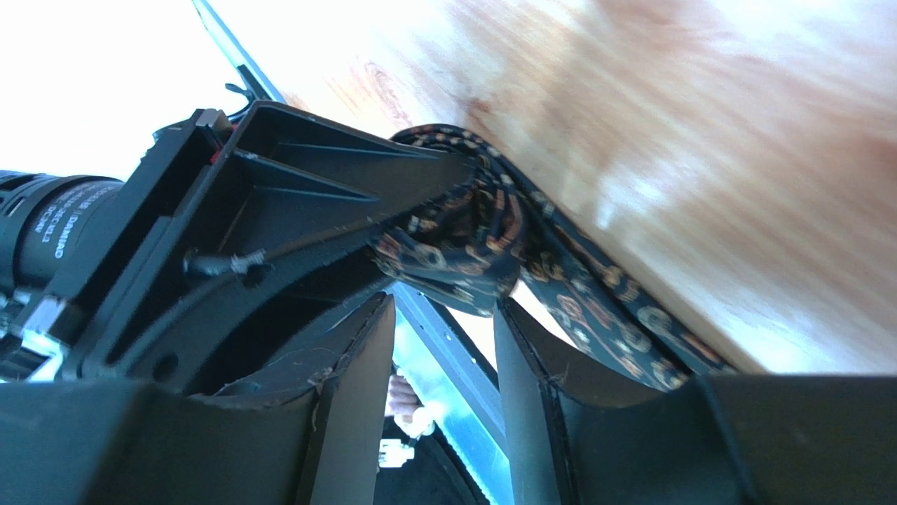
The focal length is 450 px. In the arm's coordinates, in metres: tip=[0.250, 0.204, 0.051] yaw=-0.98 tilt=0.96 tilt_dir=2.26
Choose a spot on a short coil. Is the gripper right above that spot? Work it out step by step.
Short coil: at (453, 247)
Where the gripper would land: (457, 293)
Error right in the picture ≈ -0.009 m
Error up in the picture ≈ 0.013 m
Picture right, in the arm's axes = (cos(yaw), sin(yaw)) = (cos(-0.98), sin(-0.98)) = (0.557, -0.830)
Picture up, in the arm's axes = (-sin(yaw), cos(yaw)) = (0.830, 0.557)
Move = error right × picture right + error up × picture up = -0.009 × (0.557, -0.830) + 0.013 × (0.830, 0.557) = (0.006, 0.015) m
New position = tip + move = (0.250, 0.204) + (0.006, 0.015) = (0.256, 0.219) m
Length of the move = √(0.006² + 0.015²) = 0.016 m
Lined up (within 0.02 m)? 0.016 < 0.02, so yes
